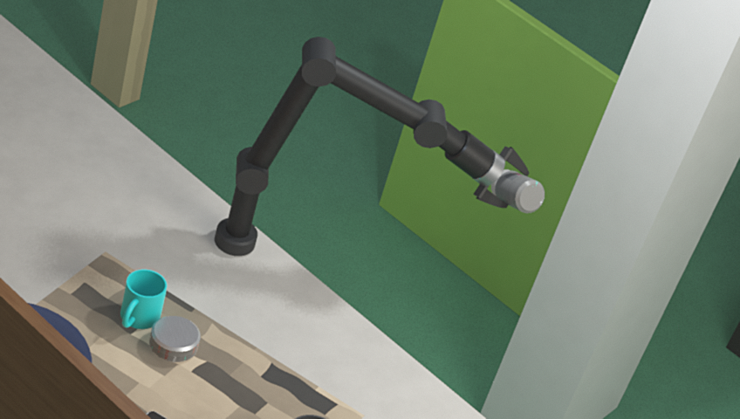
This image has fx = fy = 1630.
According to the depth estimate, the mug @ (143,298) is 2.79 metres from the camera.
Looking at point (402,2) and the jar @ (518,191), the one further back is point (402,2).
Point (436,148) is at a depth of 4.43 metres.
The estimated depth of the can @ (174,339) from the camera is 2.79 metres.
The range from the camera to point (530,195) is 2.96 metres.
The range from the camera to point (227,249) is 3.03 metres.
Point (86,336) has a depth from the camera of 2.80 metres.
